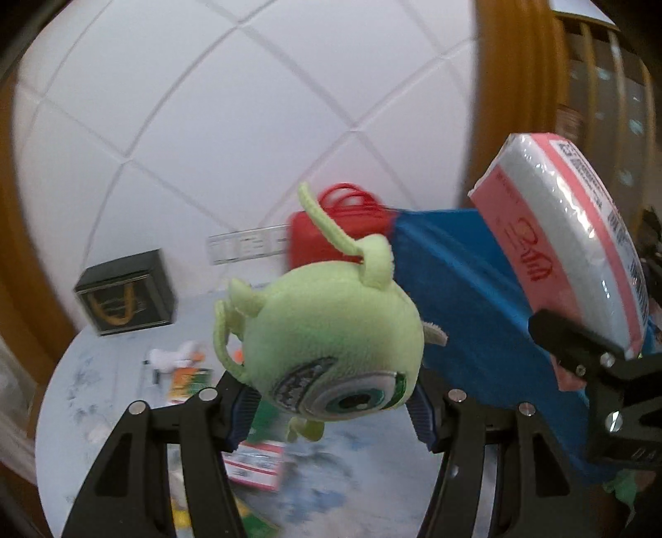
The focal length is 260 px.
Point (155, 373) lies at roughly 40.2 centimeters from the camera.
The estimated depth of point (395, 205) from the camera is 72.2 centimeters.
Between point (323, 253) and point (416, 80), the distance is 54.9 centimeters.
Point (155, 373) and point (395, 205) sit about 75.4 centimeters from each other.
The estimated depth of point (323, 253) from the camera is 53.3 centimeters.
The camera sees point (180, 361) at a depth of 40.1 centimeters.
The depth at point (155, 209) is 50.0 centimeters.
